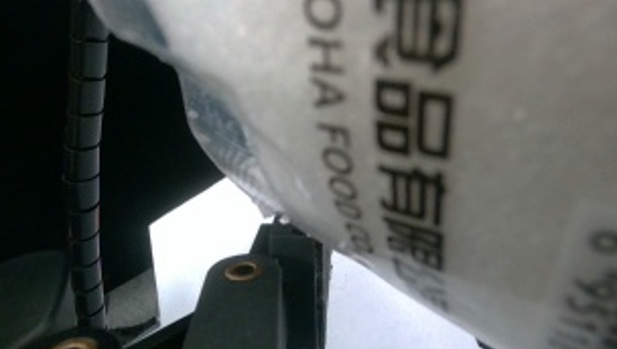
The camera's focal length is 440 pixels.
**Question:** the depth at the spot at pixel column 364, row 337, in centimeters?
**Answer:** About 23.6 cm.

**Question:** the depth at the spot at pixel column 224, row 216, in centimeters?
**Answer:** About 38.0 cm.

**Question:** the depth at the spot at pixel column 230, row 238, in centimeters?
**Answer:** About 35.2 cm.

**Question:** the depth at the spot at pixel column 31, row 309, in centimeters?
**Answer:** About 24.6 cm.

**Question:** the depth at the spot at pixel column 203, row 226, in centimeters?
**Answer:** About 38.3 cm.

**Question:** the depth at the spot at pixel column 118, row 319, in centimeters?
**Answer:** About 143.3 cm.

